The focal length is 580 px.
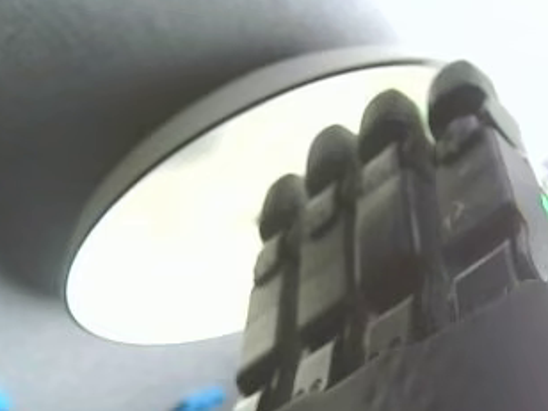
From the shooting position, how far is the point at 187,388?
49.2 cm

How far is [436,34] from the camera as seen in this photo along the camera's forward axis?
0.234 meters

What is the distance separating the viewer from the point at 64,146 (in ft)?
0.640

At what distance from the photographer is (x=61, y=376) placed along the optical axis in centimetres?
34.9

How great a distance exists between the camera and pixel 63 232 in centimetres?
23.3

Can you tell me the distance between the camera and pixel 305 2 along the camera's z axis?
0.193 meters

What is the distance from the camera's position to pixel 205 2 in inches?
6.93

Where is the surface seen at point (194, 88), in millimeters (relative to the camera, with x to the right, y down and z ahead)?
(-26, -38, 201)

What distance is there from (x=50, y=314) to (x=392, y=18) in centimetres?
19.9

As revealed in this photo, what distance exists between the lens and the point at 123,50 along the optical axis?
176 millimetres

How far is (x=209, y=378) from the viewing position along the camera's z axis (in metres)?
0.489

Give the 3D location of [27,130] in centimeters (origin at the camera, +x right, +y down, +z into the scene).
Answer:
(-7.3, -2.1, 18.3)

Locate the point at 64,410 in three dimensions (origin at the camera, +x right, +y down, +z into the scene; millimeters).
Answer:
(-146, 142, 400)
